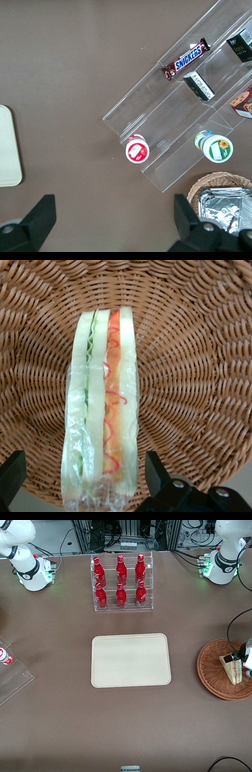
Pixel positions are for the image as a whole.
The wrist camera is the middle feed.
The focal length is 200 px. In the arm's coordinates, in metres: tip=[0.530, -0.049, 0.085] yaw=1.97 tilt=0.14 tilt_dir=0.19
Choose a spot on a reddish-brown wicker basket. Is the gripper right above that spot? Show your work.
Reddish-brown wicker basket: pixel (11, 365)
Spot straight below the gripper: (87, 453)
Offset right in the picture ≈ -0.085 m
Offset up in the picture ≈ 0.060 m
Picture right, in the arm's axes = (cos(yaw), sin(yaw)) = (cos(1.97), sin(1.97)) = (-0.389, 0.921)
Picture up, in the arm's axes = (-sin(yaw), cos(yaw)) = (-0.921, -0.389)
Move = offset right × picture right + offset up × picture up = -0.085 × (-0.389, 0.921) + 0.060 × (-0.921, -0.389) = (-0.022, -0.102) m
New position = tip + move = (0.530, -0.049) + (-0.022, -0.102) = (0.508, -0.151) m
Length of the move = √((-0.022)² + (-0.102)²) = 0.104 m
Lined up (within 0.02 m)? 0.104 ≥ 0.02, so no
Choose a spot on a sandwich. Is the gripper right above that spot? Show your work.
Sandwich: pixel (100, 407)
Spot straight below the gripper: (87, 453)
Offset right in the picture ≈ 0.012 m
Offset up in the picture ≈ 0.046 m
Picture right, in the arm's axes = (cos(yaw), sin(yaw)) = (cos(1.97), sin(1.97)) = (-0.389, 0.921)
Picture up, in the arm's axes = (-sin(yaw), cos(yaw)) = (-0.921, -0.389)
Move = offset right × picture right + offset up × picture up = 0.012 × (-0.389, 0.921) + 0.046 × (-0.921, -0.389) = (-0.047, -0.007) m
New position = tip + move = (0.530, -0.049) + (-0.047, -0.007) = (0.483, -0.056) m
Length of the move = √((-0.047)² + (-0.007)²) = 0.048 m
Lined up (within 0.02 m)? 0.048 ≥ 0.02, so no
